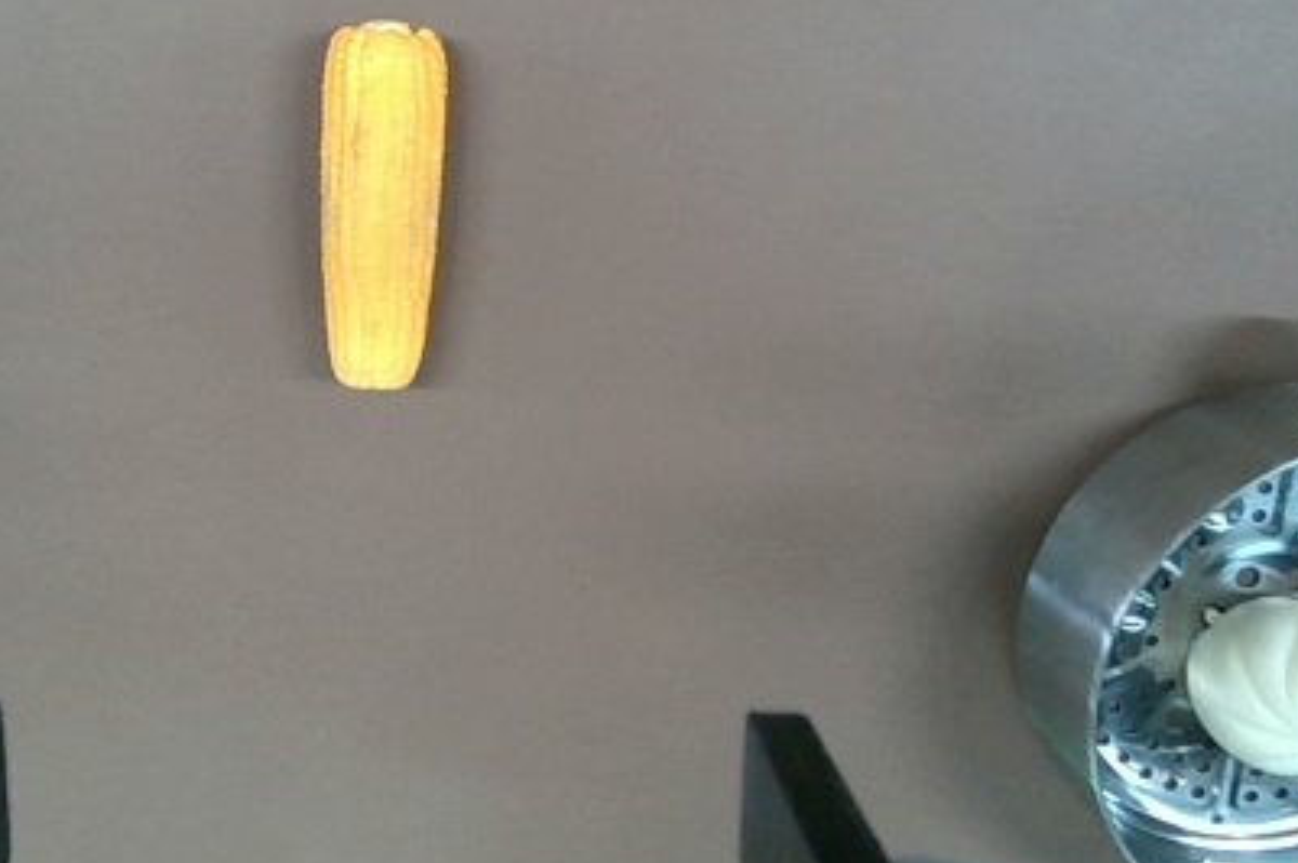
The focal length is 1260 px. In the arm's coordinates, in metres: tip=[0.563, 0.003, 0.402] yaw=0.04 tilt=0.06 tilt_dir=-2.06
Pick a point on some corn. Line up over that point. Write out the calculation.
Corn: pixel (384, 69)
Going straight down, the gripper lands at: (464, 263)
Error right in the image ≈ -0.030 m
Error up in the image ≈ 0.086 m
Image right, in the arm's axes = (cos(yaw), sin(yaw)) = (cos(0.04), sin(0.04)) = (0.999, 0.040)
Image up, in the arm's axes = (-sin(yaw), cos(yaw)) = (-0.040, 0.999)
Move = error right · image right + error up · image up = -0.030 · (0.999, 0.040) + 0.086 · (-0.040, 0.999) = (-0.033, 0.085) m
Goal = tip + move = (0.563, 0.003) + (-0.033, 0.085) = (0.530, 0.088) m
Length of the move = √((-0.033)² + 0.085²) = 0.091 m
Lined up before the move (within 0.02 m)? 0.091 ≥ 0.02, so no
